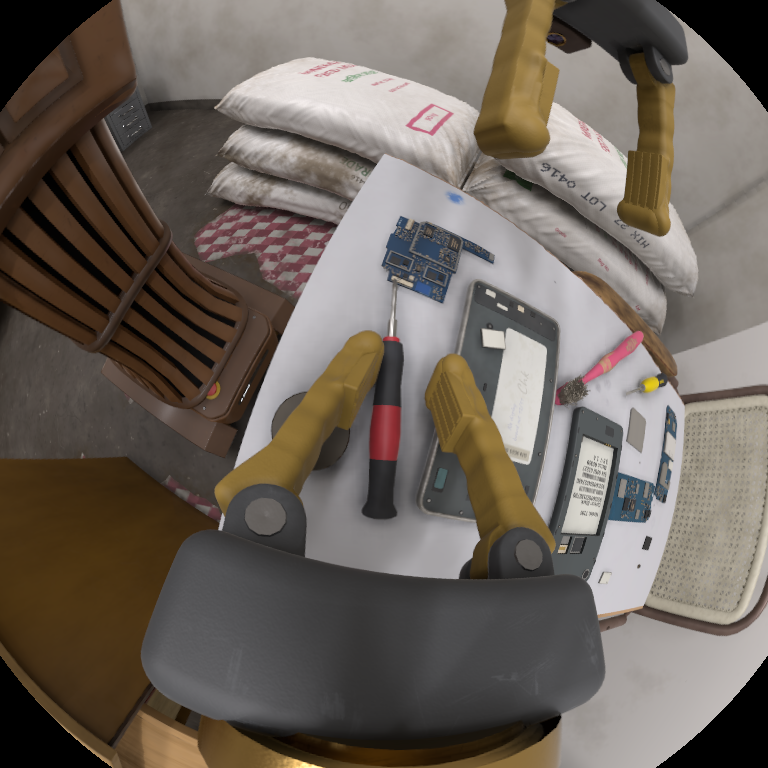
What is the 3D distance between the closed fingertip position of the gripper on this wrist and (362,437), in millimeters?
42

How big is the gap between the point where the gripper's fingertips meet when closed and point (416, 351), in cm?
2.7

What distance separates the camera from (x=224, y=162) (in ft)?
3.010

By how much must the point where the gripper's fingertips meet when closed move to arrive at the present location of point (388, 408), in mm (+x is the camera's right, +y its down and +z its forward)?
(-8, 19, -1)

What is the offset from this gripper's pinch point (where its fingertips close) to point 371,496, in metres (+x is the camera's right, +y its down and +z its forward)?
(-0.016, 0.061, -0.008)

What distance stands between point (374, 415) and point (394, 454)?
0.069ft

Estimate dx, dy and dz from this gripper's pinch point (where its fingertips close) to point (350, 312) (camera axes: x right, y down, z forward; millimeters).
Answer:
(-29, -33, 20)

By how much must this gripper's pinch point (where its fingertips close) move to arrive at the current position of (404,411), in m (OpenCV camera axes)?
(0.001, 0.022, 0.016)

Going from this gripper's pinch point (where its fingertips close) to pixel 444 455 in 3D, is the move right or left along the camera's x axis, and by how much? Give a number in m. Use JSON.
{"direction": "right", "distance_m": 0.022}

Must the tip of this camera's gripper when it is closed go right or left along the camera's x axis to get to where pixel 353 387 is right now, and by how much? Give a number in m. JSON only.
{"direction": "left", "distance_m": 0.021}

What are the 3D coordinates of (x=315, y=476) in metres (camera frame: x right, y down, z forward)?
(-0.035, 0.047, 0.136)

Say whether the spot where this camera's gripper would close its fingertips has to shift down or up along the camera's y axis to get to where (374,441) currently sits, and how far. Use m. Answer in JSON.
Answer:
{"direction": "down", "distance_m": 0.034}

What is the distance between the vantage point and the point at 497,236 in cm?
19.2

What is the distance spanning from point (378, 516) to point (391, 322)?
0.321ft

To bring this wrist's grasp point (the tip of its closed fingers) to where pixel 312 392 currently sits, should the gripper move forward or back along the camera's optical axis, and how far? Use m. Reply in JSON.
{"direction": "back", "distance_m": 0.044}

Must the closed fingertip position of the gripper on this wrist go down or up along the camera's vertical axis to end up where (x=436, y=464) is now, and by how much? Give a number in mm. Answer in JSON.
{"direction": "down", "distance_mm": 49}

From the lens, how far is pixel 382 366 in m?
0.140

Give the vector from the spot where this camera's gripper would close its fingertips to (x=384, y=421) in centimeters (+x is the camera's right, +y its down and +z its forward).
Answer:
(-1.0, 2.5, -0.3)

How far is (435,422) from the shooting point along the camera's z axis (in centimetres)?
12.2
